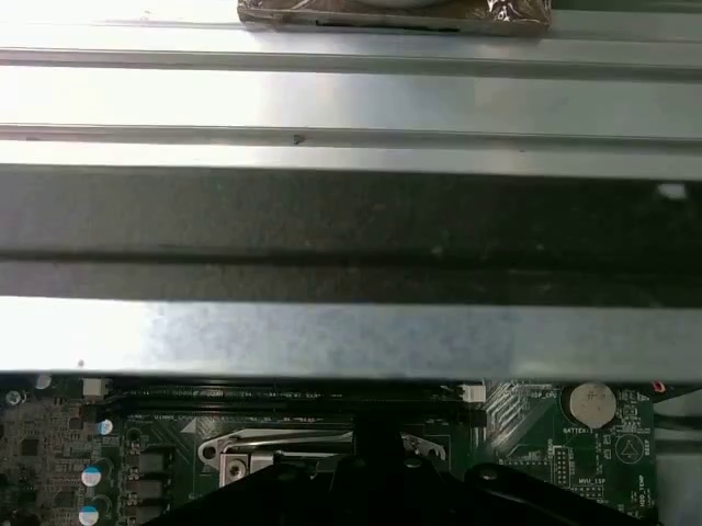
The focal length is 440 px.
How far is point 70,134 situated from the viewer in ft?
0.726

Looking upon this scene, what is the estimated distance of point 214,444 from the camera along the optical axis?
180 mm

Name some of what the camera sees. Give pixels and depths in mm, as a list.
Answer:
- shiny lever rod [275,439]: 180 mm

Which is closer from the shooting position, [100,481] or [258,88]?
[100,481]

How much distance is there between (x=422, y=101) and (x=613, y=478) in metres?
0.195

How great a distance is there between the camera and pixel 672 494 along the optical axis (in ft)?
0.644

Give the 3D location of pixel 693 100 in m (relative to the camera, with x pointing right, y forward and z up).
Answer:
(0.176, 0.220, 0.086)

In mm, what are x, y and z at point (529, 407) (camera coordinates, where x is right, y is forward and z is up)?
(77, 185, -60)

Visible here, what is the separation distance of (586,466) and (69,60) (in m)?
0.314

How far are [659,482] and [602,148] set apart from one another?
0.540 ft

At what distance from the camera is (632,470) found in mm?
184

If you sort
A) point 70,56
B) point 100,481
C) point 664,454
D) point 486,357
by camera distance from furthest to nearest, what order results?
1. point 70,56
2. point 664,454
3. point 100,481
4. point 486,357

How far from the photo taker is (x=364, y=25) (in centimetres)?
22.4

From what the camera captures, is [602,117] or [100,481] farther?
[602,117]

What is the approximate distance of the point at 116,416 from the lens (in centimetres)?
17.7

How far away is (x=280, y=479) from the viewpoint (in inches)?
4.16

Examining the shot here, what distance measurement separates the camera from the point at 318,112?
0.222 m

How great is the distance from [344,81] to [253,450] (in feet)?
0.593
